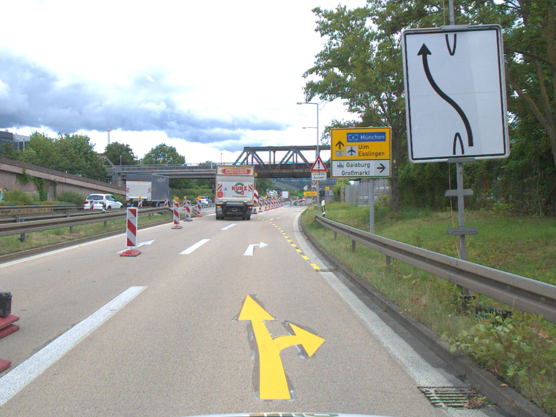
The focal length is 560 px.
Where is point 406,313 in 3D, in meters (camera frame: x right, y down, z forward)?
(1.67, 1.31, 7.38)

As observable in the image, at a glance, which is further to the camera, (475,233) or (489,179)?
(489,179)

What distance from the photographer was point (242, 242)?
2018 cm

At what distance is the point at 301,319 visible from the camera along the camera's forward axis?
7.56 metres

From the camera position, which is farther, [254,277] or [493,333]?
[254,277]

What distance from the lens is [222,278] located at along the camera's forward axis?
11.2 meters

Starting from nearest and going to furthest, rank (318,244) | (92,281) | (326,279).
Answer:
(92,281) → (326,279) → (318,244)

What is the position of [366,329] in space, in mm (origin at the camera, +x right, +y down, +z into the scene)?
(1096, 1423, 6979)

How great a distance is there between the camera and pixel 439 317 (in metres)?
6.69

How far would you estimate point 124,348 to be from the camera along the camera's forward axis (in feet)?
19.3

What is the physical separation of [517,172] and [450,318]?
19.2 metres

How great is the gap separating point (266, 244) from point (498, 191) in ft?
40.7

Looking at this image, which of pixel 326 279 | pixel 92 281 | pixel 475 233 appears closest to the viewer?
pixel 92 281

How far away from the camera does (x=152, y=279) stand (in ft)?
35.7

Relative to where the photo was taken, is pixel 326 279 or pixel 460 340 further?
pixel 326 279

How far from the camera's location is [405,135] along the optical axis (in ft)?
24.5

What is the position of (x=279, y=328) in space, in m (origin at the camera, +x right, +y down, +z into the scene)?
(0.02, 1.41, 6.94)

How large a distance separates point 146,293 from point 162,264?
4.14 metres

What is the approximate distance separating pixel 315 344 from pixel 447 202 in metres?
27.4

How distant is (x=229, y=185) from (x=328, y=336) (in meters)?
30.2

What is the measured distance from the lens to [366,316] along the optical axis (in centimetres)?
783

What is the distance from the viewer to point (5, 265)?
1278 centimetres

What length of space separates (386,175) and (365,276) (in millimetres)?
13375
